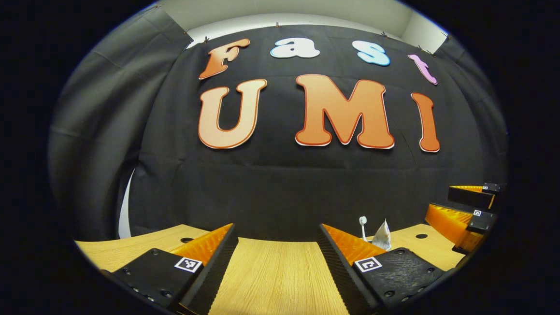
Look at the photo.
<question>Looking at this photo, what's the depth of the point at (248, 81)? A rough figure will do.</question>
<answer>513 millimetres</answer>
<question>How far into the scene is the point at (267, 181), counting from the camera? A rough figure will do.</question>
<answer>463 millimetres</answer>
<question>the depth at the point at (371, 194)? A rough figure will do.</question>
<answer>415 millimetres</answer>
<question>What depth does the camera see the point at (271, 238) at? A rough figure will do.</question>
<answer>449 millimetres</answer>
